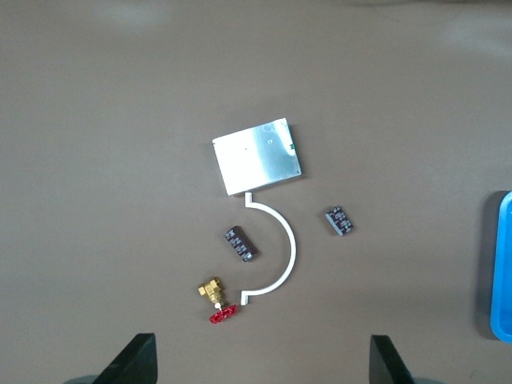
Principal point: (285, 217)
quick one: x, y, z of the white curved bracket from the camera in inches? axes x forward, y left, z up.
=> (24.9, 2.4, 0.9)
